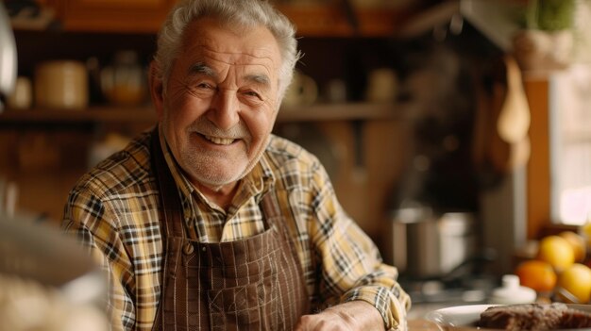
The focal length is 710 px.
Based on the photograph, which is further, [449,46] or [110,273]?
[449,46]

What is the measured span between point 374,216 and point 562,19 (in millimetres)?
1535

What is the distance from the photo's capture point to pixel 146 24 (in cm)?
333

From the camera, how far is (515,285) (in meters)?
1.86

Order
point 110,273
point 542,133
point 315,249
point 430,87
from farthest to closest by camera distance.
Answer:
1. point 430,87
2. point 542,133
3. point 315,249
4. point 110,273

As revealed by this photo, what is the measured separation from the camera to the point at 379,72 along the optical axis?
12.3 feet

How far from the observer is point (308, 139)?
3764 mm

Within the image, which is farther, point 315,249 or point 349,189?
point 349,189

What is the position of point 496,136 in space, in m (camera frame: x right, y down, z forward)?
(0.85, -0.12, 3.02)

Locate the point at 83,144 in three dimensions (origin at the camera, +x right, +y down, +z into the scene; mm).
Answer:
(-1056, -104, 3555)

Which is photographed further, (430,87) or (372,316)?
(430,87)

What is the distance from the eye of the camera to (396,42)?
12.5ft

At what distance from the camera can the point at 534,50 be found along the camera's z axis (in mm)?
2783

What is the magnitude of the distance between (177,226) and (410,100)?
2.56 metres

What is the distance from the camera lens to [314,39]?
12.6 feet

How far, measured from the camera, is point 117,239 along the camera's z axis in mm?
1339

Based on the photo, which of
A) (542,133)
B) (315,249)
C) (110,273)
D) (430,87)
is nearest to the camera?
(110,273)

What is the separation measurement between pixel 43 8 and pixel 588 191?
2431mm

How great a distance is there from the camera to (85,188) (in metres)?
1.36

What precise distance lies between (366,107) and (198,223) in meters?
2.32

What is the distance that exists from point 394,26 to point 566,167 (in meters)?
1.13

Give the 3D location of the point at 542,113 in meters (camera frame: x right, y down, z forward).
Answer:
(1.08, -0.23, 3.12)

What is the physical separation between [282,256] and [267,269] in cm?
8
